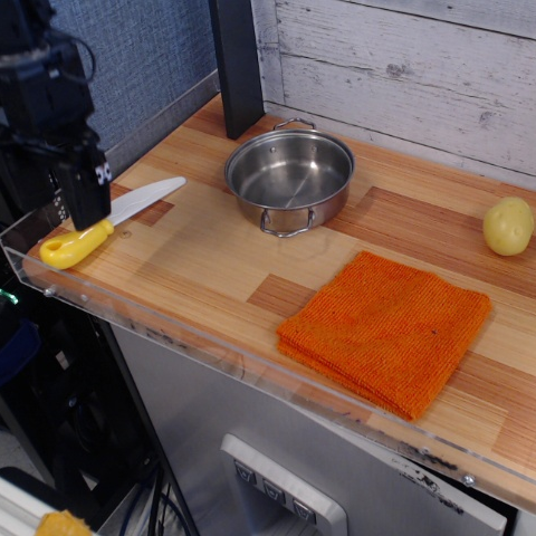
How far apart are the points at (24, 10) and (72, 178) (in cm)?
9.6
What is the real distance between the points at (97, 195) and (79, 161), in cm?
3.5
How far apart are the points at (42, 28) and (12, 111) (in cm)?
5.3
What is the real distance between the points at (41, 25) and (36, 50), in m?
0.015
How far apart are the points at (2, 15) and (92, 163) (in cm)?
9.1
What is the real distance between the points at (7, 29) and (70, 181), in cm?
8.9
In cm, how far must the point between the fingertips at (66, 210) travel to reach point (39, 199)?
2.7
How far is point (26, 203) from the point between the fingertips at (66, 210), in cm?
2.9
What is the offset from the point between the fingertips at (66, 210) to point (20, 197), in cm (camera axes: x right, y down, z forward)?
-3.0, -0.9, -0.3
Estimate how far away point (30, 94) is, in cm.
39.6
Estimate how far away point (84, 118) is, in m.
0.423
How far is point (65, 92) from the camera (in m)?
0.416
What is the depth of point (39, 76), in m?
0.398
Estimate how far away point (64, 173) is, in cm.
40.8
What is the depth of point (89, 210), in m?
0.436
